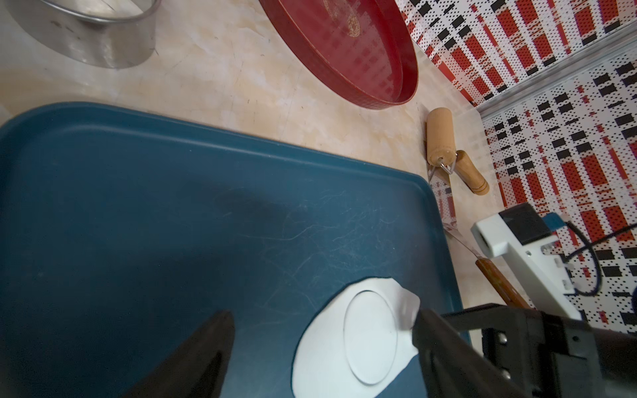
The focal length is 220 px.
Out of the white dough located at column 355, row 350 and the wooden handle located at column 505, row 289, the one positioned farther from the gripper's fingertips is the wooden handle.
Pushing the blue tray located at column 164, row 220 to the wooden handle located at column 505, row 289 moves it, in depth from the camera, farther
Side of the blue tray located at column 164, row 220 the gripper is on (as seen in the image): right
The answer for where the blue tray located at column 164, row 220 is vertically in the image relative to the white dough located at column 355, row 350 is up.
